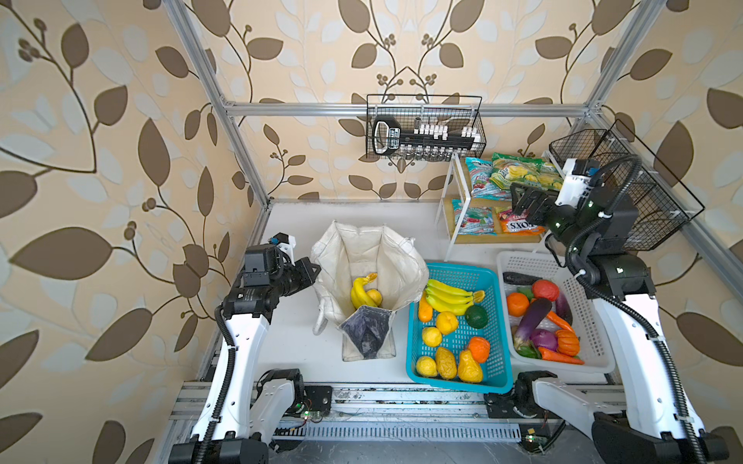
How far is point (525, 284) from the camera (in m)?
0.960
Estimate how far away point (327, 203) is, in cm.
123.3
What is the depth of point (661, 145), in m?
0.710
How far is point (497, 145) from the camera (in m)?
1.057
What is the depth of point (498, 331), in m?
0.793
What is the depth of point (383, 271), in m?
0.973
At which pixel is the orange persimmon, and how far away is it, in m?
(480, 347), 0.784 m
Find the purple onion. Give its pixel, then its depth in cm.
(562, 307), 89.1 cm
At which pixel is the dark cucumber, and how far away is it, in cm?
(518, 279), 94.2 cm
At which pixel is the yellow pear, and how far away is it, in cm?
(470, 370), 74.7 cm
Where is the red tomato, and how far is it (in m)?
(543, 289), 0.896 m
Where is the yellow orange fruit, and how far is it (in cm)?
(447, 321), 84.1 cm
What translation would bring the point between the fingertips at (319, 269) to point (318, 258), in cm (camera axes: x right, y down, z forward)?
-0.7, -2.7, 1.2
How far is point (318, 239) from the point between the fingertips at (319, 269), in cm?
7.9
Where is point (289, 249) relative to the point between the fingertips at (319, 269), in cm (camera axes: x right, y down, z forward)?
-5.8, -5.7, -7.4
